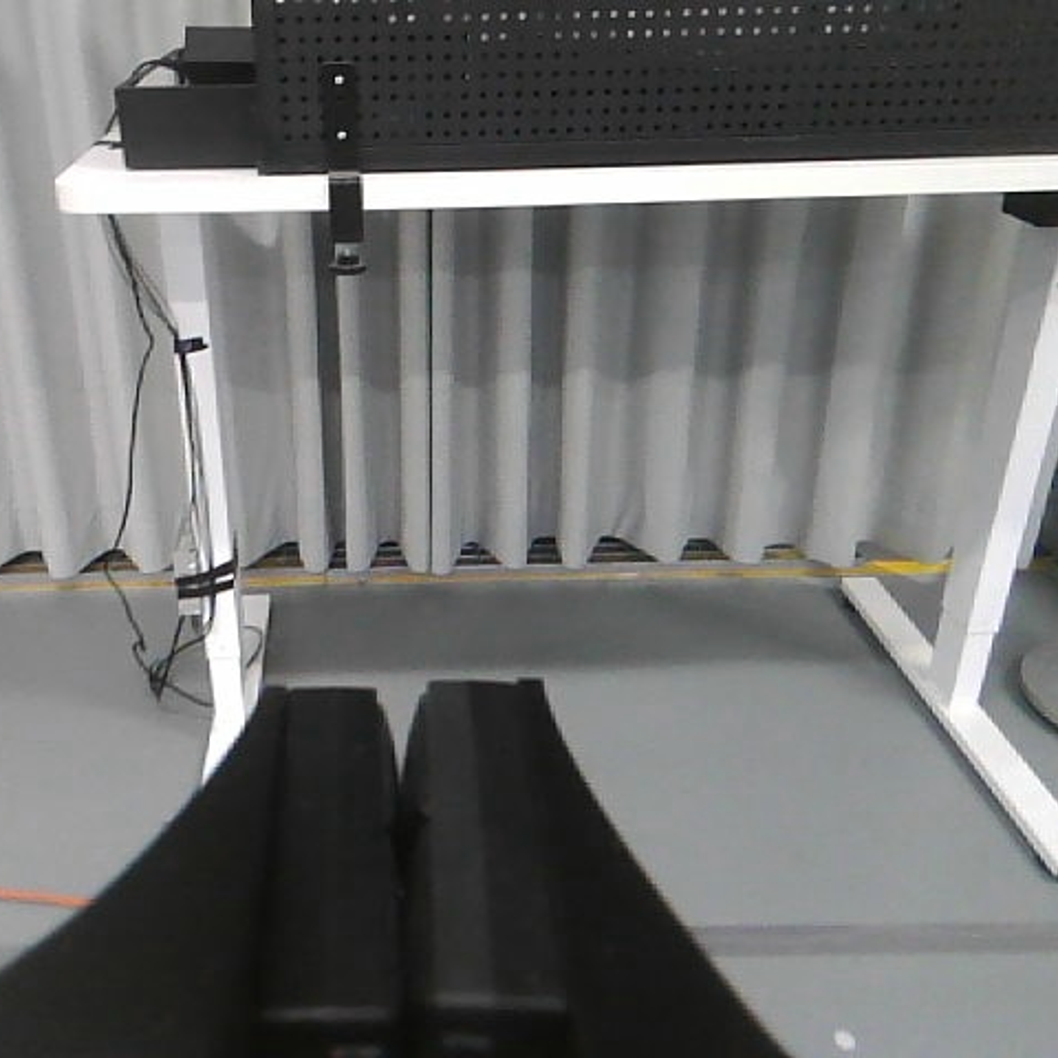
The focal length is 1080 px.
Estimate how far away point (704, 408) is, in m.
1.868
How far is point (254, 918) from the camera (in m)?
0.083
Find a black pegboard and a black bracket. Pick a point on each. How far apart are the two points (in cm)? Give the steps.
Black pegboard: pixel (472, 82), depth ≈ 95.6 cm
Black bracket: pixel (333, 76), depth ≈ 94.7 cm
Gap in the image plane ≈ 12.2 cm
Depth gap = 95.6 − 94.7 = 0.9 cm
Straight-line distance = √(gap in the image plane² + depth gap²) = √(12.2² + 0.9²) = 12.2 cm
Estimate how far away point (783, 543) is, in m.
1.994
